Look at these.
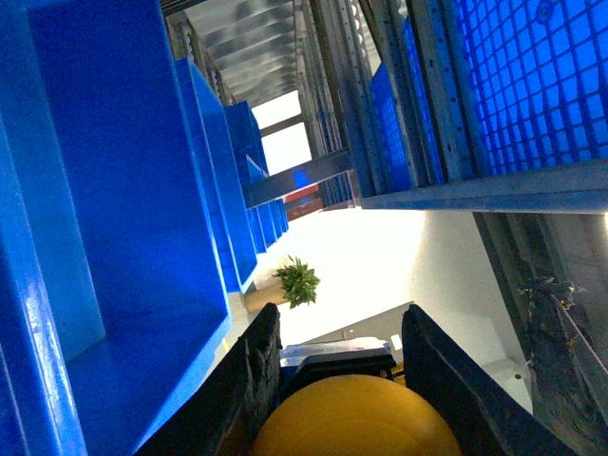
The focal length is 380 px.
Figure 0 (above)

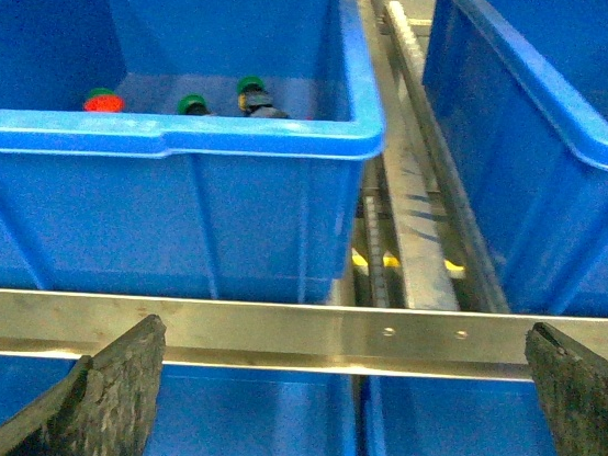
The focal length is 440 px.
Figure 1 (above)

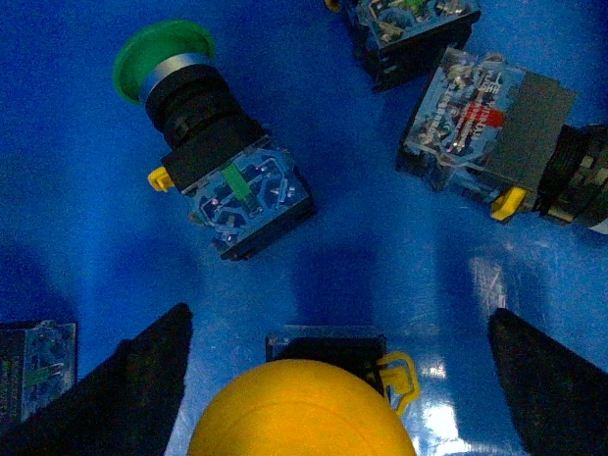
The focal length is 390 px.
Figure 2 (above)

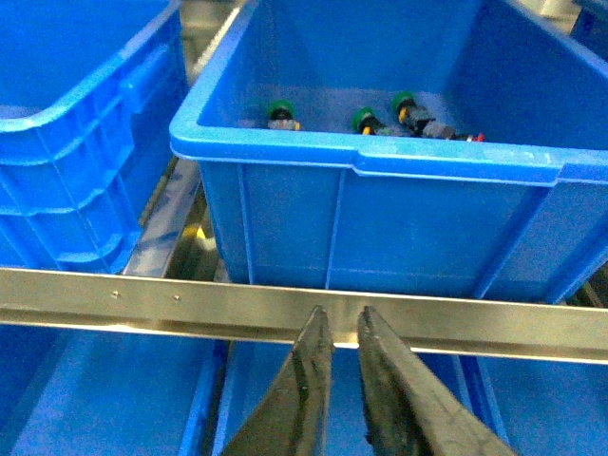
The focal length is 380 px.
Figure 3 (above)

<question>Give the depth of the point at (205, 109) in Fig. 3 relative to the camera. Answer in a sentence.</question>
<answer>It's roughly 0.262 m from the lens.</answer>
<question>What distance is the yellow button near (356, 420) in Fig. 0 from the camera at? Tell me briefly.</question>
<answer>Estimated at 0.065 m.</answer>
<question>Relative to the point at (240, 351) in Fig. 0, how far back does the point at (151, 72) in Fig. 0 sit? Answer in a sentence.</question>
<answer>The gap is 0.415 m.</answer>
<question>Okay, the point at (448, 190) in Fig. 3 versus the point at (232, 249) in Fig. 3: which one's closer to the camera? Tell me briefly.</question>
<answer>Looks like the point at (448, 190) in Fig. 3.</answer>
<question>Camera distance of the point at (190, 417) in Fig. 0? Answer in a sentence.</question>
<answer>Its depth is about 0.063 m.</answer>
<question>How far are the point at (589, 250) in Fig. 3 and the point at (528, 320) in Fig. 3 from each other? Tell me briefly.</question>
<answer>~0.071 m</answer>
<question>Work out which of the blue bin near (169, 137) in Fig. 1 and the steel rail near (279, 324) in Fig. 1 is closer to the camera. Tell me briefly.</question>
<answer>Going with the blue bin.</answer>
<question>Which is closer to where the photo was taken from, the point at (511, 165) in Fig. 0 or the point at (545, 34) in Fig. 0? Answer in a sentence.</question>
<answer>The point at (545, 34) in Fig. 0 is in front.</answer>
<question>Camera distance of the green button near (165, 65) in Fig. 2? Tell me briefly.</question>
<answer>Around 0.120 m.</answer>
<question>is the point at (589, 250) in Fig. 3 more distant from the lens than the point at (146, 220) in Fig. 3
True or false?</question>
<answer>false</answer>
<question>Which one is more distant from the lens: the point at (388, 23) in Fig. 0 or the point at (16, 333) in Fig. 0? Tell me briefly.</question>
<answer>Looks like the point at (388, 23) in Fig. 0.</answer>
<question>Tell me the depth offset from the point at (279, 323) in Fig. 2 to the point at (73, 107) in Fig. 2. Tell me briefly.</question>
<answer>0.029 m.</answer>
